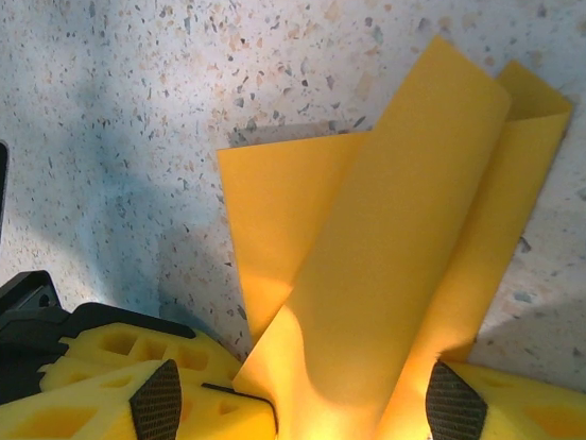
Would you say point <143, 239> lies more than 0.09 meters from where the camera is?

yes

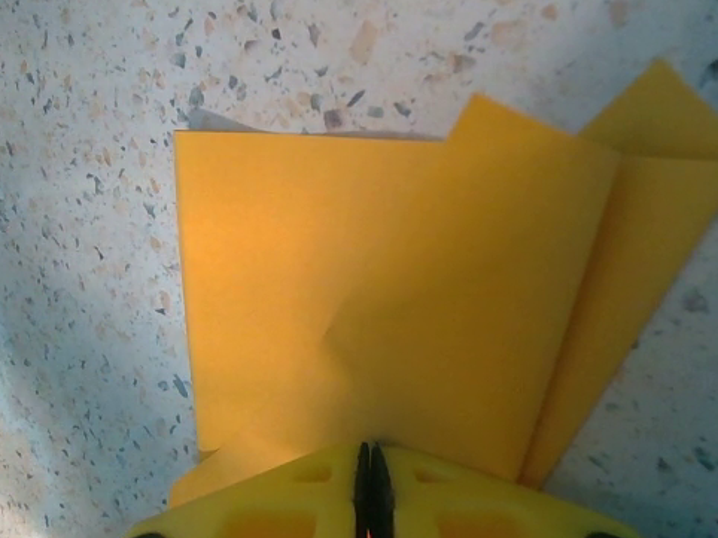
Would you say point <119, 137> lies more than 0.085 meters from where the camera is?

yes

